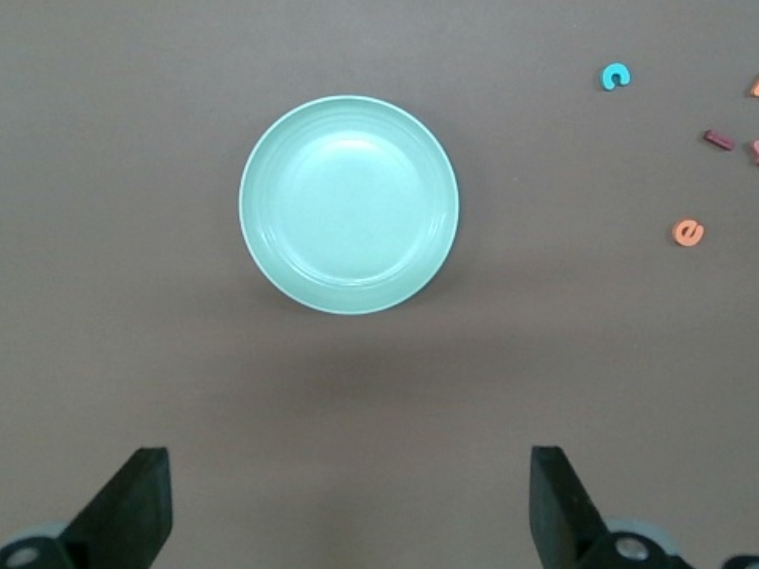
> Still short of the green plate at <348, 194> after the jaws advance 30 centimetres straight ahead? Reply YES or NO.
YES
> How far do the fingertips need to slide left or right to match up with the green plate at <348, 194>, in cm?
Left: 3 centimetres
